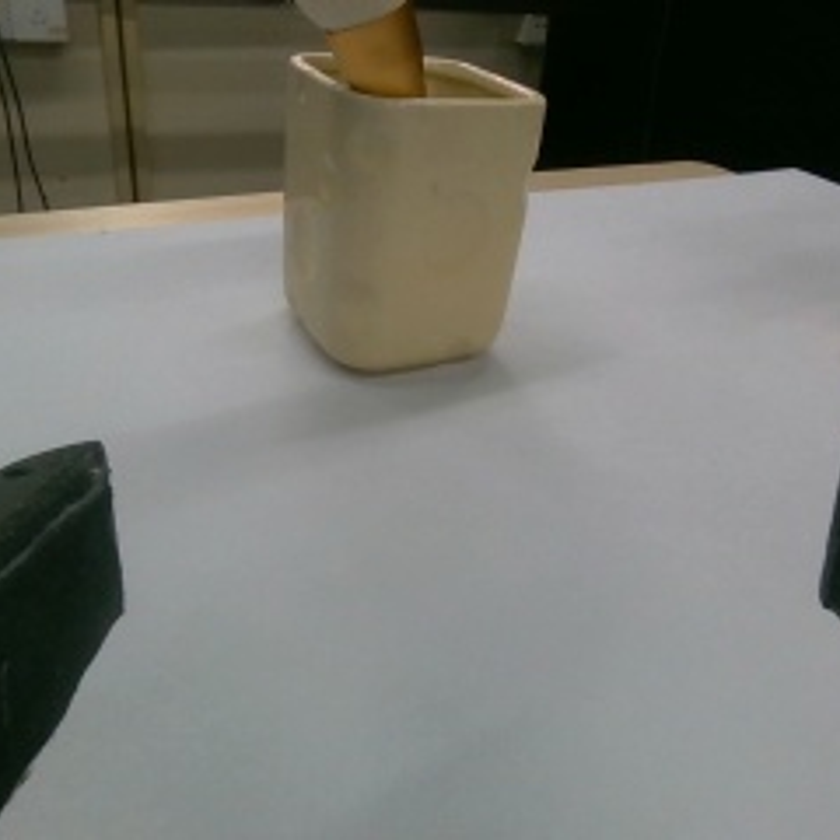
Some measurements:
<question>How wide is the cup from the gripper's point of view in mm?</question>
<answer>Approximately 96 millimetres</answer>
